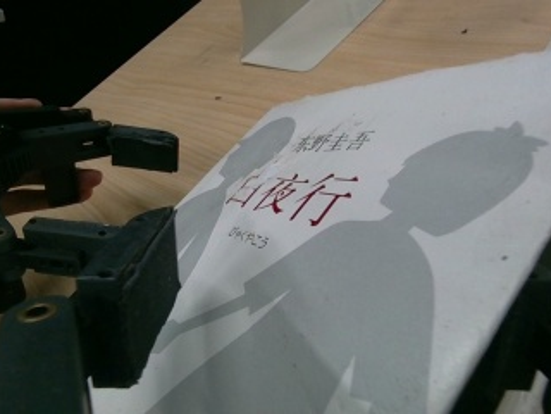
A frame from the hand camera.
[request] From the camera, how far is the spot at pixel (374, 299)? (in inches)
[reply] Approx. 3.1 in
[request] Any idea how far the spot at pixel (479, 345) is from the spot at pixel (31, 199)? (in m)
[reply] Approx. 0.237 m
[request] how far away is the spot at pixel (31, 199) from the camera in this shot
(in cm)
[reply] Approx. 21.6 cm
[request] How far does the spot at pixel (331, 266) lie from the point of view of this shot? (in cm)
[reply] Approx. 9.3 cm
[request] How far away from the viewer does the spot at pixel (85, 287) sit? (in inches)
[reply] Approx. 2.6 in
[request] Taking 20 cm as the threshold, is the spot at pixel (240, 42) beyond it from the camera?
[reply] Yes
